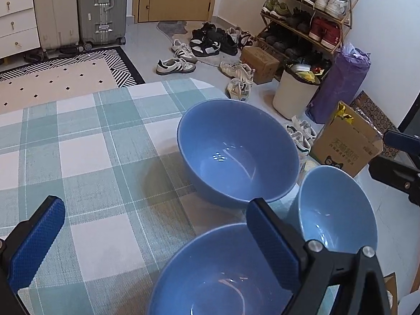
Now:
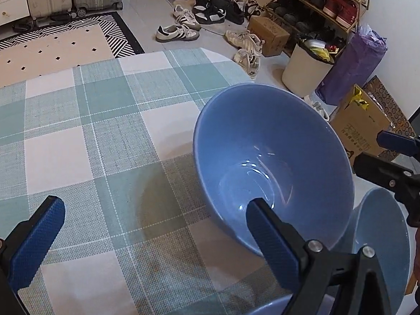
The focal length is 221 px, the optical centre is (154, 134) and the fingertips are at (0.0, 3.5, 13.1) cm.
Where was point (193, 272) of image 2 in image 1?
[183, 229]
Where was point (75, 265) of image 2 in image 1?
[97, 223]
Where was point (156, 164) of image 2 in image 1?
[156, 157]
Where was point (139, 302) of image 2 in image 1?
[144, 250]
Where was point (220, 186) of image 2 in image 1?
[201, 167]
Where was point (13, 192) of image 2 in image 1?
[51, 177]
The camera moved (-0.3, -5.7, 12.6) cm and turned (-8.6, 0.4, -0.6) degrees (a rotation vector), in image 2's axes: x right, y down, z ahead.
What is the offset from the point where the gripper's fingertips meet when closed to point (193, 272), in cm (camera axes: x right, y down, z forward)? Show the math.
In image 1: (183, 229)
Lens distortion: too large to triangulate
Depth by eye ≈ 20.9 cm
Right of the camera ≈ 4.4 cm
Down from the camera ≈ 15.5 cm
From the fingertips = (right, down, depth) − fingertips = (4.4, 15.5, 20.9) − (0.0, 3.5, 13.1) = (4.4, 12.0, 7.8) cm
If I closed now, would that point be between the fingertips? no
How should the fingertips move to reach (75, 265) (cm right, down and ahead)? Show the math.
In image 1: (97, 223)
Lens distortion: too large to triangulate
Depth by eye ≈ 20.2 cm
Right of the camera ≈ -8.8 cm
Down from the camera ≈ 14.5 cm
From the fingertips = (right, down, depth) − fingertips = (-8.8, 14.5, 20.2) − (0.0, 3.5, 13.1) = (-8.8, 11.0, 7.1) cm
If I closed now, would that point be between the fingertips? no
